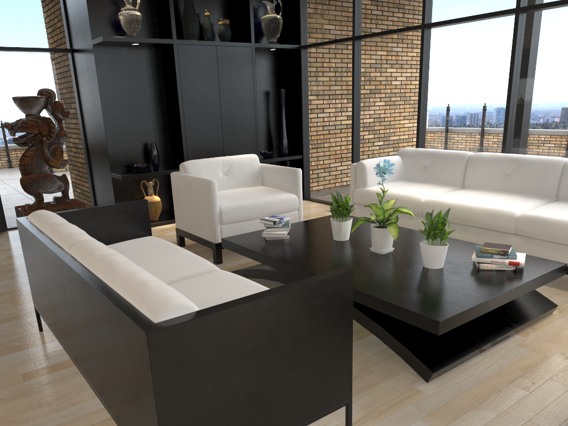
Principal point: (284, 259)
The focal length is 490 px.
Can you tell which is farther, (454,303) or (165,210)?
(165,210)

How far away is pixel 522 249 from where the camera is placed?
365cm

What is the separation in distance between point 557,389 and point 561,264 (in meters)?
0.96

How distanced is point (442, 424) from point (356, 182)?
3.14 meters

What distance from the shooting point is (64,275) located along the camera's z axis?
2.12 meters

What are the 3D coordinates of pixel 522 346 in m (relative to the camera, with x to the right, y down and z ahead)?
(1.34, 0.49, 2.75)

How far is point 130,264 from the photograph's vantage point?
1809mm

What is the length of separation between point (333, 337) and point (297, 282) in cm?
28

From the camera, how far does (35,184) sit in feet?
17.6

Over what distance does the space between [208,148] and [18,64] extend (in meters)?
2.34

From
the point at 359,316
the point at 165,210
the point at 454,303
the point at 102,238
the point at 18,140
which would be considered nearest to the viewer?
the point at 454,303

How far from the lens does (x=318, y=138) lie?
21.7 feet

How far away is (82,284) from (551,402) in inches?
82.9

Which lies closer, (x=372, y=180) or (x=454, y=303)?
(x=454, y=303)

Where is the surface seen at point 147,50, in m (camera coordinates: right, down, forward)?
(-1.56, -2.40, 5.62)

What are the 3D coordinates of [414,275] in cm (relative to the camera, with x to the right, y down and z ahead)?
(77, 9, 289)

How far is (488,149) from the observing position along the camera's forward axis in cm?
470

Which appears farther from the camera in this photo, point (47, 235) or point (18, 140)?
point (18, 140)

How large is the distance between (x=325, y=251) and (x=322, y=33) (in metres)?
3.90

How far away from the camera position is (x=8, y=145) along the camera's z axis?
226 inches

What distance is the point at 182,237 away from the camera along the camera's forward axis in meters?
4.90

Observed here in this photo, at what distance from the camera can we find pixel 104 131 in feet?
18.2

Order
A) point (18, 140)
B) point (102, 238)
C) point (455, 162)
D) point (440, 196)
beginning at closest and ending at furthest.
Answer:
point (102, 238) < point (440, 196) < point (455, 162) < point (18, 140)
